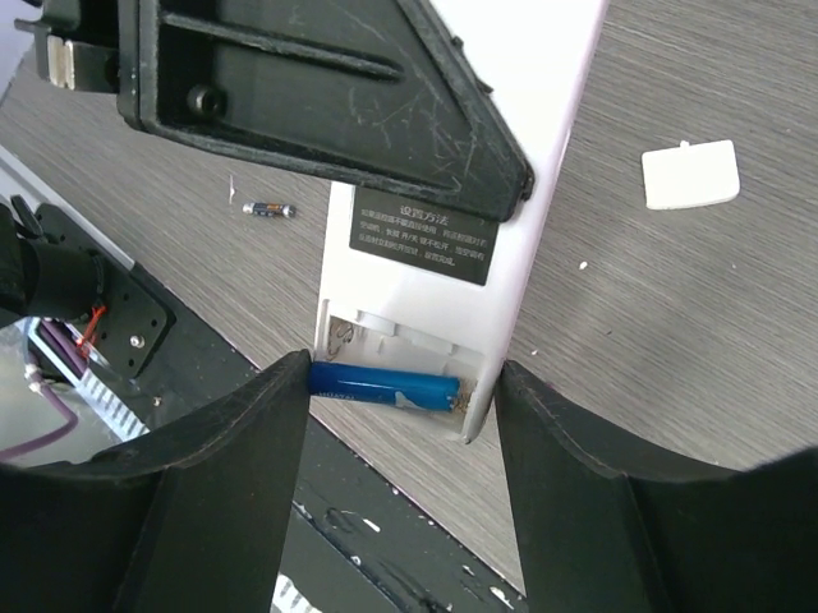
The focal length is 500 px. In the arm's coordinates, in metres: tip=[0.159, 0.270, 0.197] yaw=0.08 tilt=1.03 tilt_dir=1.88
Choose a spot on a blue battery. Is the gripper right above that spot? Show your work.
Blue battery: at (432, 392)
Where the gripper would land: (401, 366)
Error right in the picture ≈ 0.013 m
Error up in the picture ≈ -0.007 m
Picture right, in the arm's axes = (cos(yaw), sin(yaw)) = (cos(0.08), sin(0.08)) = (0.997, 0.080)
Picture up, in the arm's axes = (-sin(yaw), cos(yaw)) = (-0.080, 0.997)
Move = error right · picture right + error up · picture up = 0.013 · (0.997, 0.080) + (-0.007) · (-0.080, 0.997) = (0.014, -0.006) m
New position = tip + move = (0.159, 0.270) + (0.014, -0.006) = (0.173, 0.264) m
Length of the move = √(0.014² + (-0.006)²) = 0.015 m
Lined up (within 0.02 m)? 0.015 < 0.02, so yes
